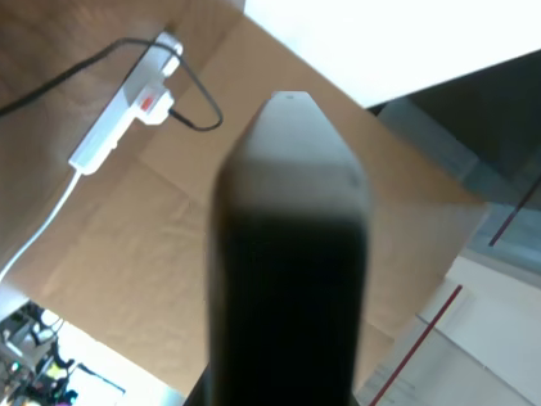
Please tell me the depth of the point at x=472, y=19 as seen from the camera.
The point at x=472, y=19 sits about 48.3 centimetres away.
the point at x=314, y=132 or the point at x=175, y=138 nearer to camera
Should be the point at x=314, y=132.
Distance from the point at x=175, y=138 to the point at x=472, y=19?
Around 65.8 centimetres.
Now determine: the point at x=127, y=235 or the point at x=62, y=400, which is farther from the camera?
the point at x=62, y=400
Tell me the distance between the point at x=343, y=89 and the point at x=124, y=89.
Best guess: 57.5 centimetres.
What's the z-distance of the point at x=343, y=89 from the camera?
Close to 95.9 centimetres.
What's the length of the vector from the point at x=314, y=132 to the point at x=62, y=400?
Estimated: 281.2 centimetres.
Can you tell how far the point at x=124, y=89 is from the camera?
It's about 51.9 centimetres away.
